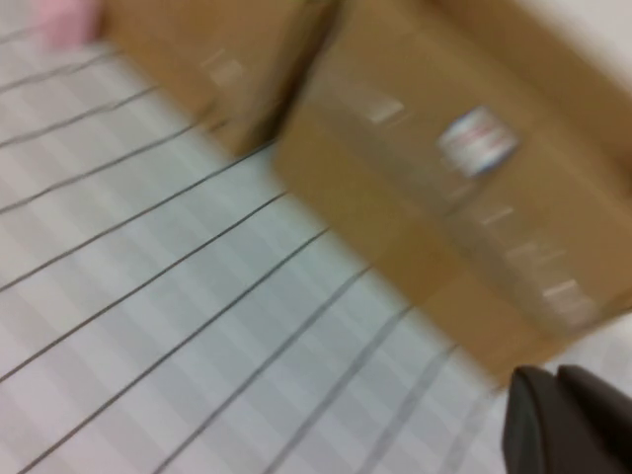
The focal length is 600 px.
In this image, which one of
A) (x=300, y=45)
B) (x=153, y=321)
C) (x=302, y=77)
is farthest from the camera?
(x=302, y=77)

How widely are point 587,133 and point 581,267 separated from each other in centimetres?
18.4

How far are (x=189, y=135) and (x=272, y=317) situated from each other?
0.178 m

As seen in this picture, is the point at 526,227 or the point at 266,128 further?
the point at 266,128

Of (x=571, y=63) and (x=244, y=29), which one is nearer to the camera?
(x=244, y=29)

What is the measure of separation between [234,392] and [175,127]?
0.236 metres

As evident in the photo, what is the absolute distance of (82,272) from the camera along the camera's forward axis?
0.387 meters

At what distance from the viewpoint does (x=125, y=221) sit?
42.6cm

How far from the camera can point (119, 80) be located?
509 mm

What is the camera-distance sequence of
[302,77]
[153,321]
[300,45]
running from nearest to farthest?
[153,321] < [300,45] < [302,77]

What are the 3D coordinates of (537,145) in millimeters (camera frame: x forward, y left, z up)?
(364, -135, 63)

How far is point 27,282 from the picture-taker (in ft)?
1.201

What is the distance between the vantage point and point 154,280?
407 mm

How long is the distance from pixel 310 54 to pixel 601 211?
231 millimetres

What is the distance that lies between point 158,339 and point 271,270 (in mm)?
109

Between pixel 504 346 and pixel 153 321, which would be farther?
pixel 504 346

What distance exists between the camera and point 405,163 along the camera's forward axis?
0.419 m

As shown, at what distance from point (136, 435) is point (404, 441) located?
18.4 centimetres

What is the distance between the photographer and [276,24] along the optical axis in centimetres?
39.8

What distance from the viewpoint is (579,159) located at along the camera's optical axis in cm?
35.8

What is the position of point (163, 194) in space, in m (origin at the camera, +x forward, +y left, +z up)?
(0.457, 0.115, 0.043)

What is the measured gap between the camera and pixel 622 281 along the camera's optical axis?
0.376 metres

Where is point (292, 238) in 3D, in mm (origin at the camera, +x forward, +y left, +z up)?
(489, 17, 10)
